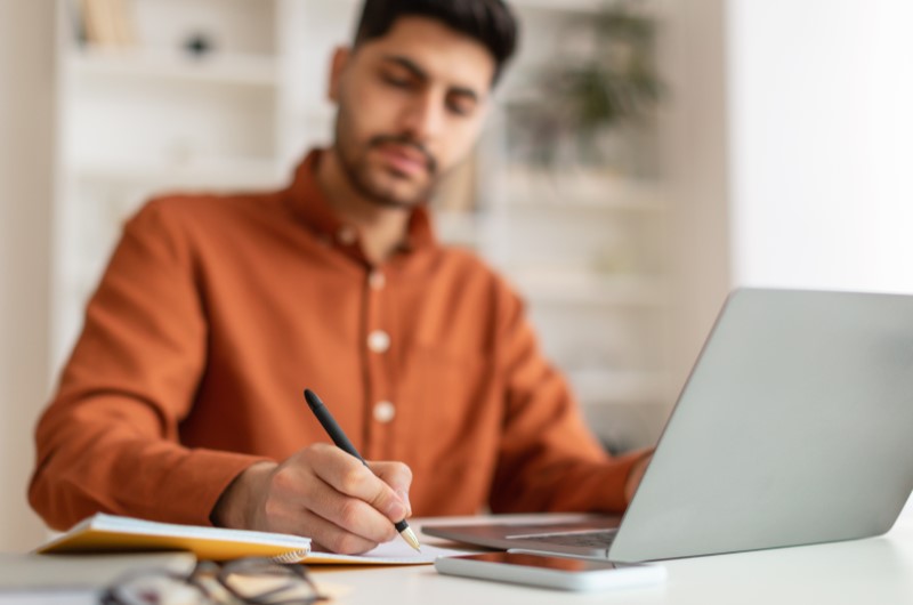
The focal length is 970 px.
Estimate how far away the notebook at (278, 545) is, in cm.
60.8
